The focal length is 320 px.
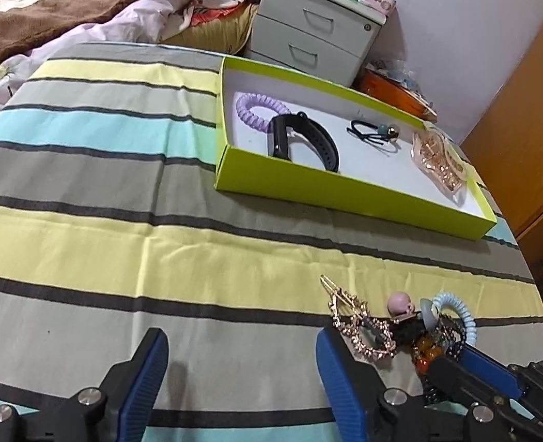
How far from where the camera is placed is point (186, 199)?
0.185m

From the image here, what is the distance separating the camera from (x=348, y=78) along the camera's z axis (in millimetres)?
978

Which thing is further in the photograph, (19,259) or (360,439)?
(19,259)

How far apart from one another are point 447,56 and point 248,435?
1.558 meters

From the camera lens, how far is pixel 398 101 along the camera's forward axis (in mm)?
1170

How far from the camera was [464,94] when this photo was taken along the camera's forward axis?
1.211 m

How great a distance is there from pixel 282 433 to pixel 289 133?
22.4 cm

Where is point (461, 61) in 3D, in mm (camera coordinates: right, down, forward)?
(871, -738, 1125)

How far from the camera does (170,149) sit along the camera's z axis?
209mm

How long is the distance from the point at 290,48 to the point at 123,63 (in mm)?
839

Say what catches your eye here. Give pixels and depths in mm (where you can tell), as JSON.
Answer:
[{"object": "black hair tie", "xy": [372, 131]}, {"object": "purple spiral tie", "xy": [261, 108]}, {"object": "black wristband", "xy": [305, 142], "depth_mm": 266}, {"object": "grey nightstand", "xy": [313, 25], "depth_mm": 887}]

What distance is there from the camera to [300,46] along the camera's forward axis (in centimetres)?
95.2

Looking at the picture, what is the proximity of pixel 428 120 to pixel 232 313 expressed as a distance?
1318mm

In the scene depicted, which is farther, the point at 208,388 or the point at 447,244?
the point at 447,244

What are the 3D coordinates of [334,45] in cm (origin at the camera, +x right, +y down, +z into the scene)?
(21.5, -57.4, 91.4)

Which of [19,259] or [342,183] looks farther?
[342,183]

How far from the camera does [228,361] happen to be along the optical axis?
0.134 meters

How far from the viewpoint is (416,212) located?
23.5cm
